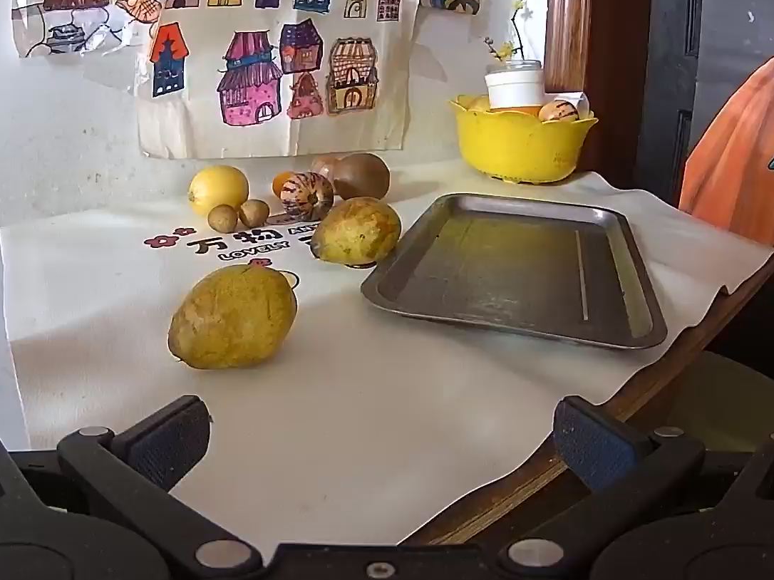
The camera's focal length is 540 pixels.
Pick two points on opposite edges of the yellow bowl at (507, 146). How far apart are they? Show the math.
Real size ≈ 16.9 cm
Opposite edges: (457, 132), (579, 153)
Size in the image = sqrt((579 - 457)^2 + (153 - 132)^2) = 124 px
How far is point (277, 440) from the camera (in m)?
0.24
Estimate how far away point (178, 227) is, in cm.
49.1
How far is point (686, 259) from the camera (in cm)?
48.4
